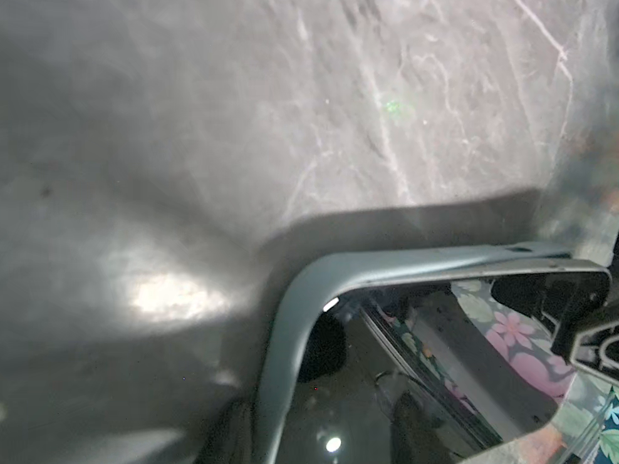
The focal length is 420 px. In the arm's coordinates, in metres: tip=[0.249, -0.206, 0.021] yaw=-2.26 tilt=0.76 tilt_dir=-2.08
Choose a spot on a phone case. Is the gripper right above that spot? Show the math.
Phone case: at (288, 314)
Going straight down, the gripper lands at: (308, 410)
Gap right in the picture ≈ -0.001 m
Gap up in the picture ≈ 0.022 m
Picture right, in the arm's axes = (cos(yaw), sin(yaw)) = (cos(-2.26), sin(-2.26)) = (-0.636, -0.772)
Picture up, in the arm's axes = (-sin(yaw), cos(yaw)) = (0.772, -0.636)
Move = gap right × picture right + gap up × picture up = -0.001 × (-0.636, -0.772) + 0.022 × (0.772, -0.636) = (0.018, -0.013) m
Target = tip + move = (0.249, -0.206) + (0.018, -0.013) = (0.267, -0.219) m
Distance to move = √(0.018² + (-0.013)²) = 0.022 m
Lined up (within 0.02 m)? 0.022 ≥ 0.02, so no
